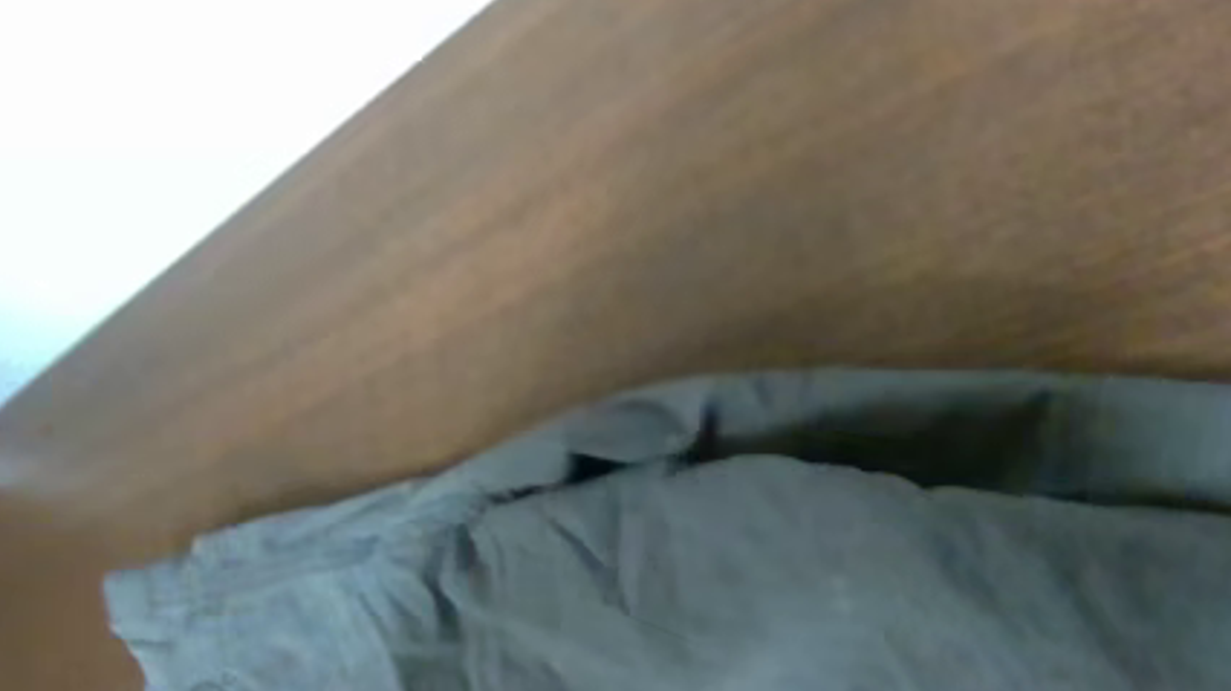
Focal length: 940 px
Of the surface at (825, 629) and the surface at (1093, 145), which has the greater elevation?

the surface at (825, 629)

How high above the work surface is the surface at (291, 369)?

about 0.00 m

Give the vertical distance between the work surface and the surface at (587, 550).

about 0.03 m

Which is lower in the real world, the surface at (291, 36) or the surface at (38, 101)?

the surface at (291, 36)

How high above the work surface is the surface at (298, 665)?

about 0.03 m

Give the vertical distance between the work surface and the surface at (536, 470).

about 0.03 m

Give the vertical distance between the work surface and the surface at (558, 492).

about 0.03 m

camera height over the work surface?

about 0.23 m

